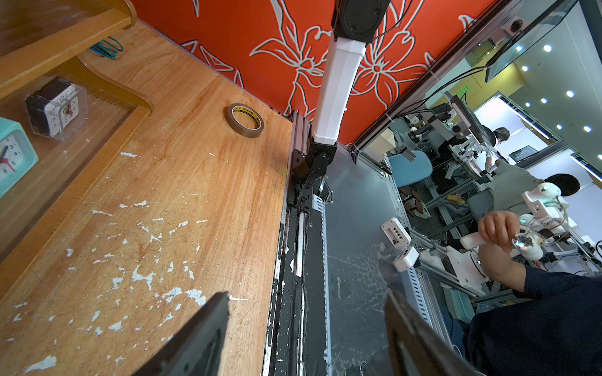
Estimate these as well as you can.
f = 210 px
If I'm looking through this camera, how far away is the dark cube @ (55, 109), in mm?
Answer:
Around 256 millimetres.
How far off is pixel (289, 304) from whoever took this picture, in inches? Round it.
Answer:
Roughly 15 inches.
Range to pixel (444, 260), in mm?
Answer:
Its depth is about 835 millimetres.
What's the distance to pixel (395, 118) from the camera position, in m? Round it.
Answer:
Maybe 0.77 metres.
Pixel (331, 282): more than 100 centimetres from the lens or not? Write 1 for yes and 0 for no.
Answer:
0
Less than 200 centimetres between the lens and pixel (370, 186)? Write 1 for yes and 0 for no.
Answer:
1
